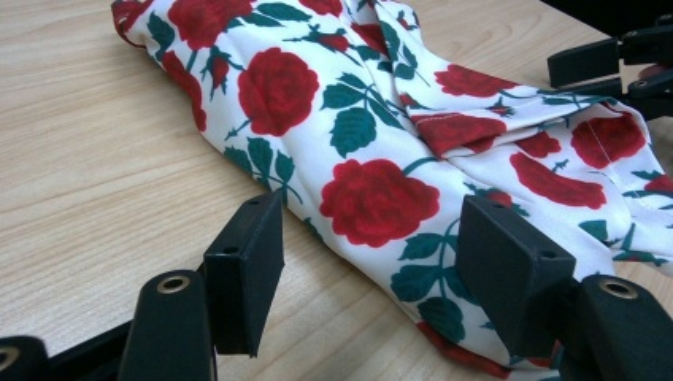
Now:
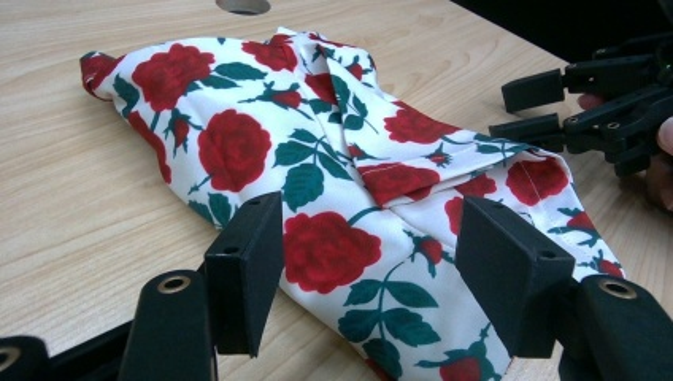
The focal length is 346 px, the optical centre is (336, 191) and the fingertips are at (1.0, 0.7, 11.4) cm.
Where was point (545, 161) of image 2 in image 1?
[619, 117]
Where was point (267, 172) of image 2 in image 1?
[314, 114]
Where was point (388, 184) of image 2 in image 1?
[448, 132]
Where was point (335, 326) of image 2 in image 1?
[387, 283]
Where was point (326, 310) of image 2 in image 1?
[377, 265]
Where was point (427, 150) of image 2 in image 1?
[486, 103]
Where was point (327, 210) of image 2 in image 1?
[380, 157]
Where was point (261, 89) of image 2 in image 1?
[306, 31]
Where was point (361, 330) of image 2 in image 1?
[417, 288]
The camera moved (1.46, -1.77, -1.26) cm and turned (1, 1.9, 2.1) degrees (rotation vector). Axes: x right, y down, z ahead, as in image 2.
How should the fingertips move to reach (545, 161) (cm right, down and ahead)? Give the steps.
Same point in image 1: (619, 117)
Lens distortion: small
Without the rotation = (619, 117) rotated by (-1, -1.9, -2.1) degrees = (597, 115)
Shift in x = 597 - 545 = 52 px
Pixels from centre = 597 - 336 = 261 px
Depth = (focal length × move right - pixels from centre × move ahead) / shift = (346 × 1.46 - 261 × (-1.26)) / 52 = (505.16 - (-328.86)) / 52 = 834.02 / 52 = 16.0 cm
Right of the camera = (x - centre x) × depth / focal length = (545 - 336) × 16.0 / 346 = 9.7 cm
Down from the camera = (y - centre y) × depth / focal length = (161 - 191) × 16.0 / 346 = -1.4 cm
Offset = (right, down, depth) - fingertips = (9.7, -1.4, 16.0) - (1.0, 0.7, 11.4) = (8.7, -2.1, 4.6) cm
If I closed now, would that point be between the fingertips? no
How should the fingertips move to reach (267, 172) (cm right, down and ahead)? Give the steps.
Same point in image 1: (314, 114)
Lens distortion: small
Without the rotation = (314, 114) rotated by (-1, -1.9, -2.1) degrees = (300, 121)
Shift in y = 121 - 172 = -51 px
Pixels from centre = 121 - 191 = -70 px
Depth = (focal length × move down - pixels from centre × move ahead) / shift = (346 × (-1.77) - (-70) × (-1.26)) / (-51) = (-612.42 - 88.2) / (-51) = -700.62 / (-51) = 13.7 cm
Right of the camera = (x - centre x) × depth / focal length = (267 - 336) × 13.7 / 346 = -2.7 cm
Down from the camera = (y - centre y) × depth / focal length = (172 - 191) × 13.7 / 346 = -0.8 cm
Offset = (right, down, depth) - fingertips = (-2.7, -0.8, 13.7) - (1.0, 0.7, 11.4) = (-3.7, -1.5, 2.3) cm
If I closed now, would that point be between the fingertips? no
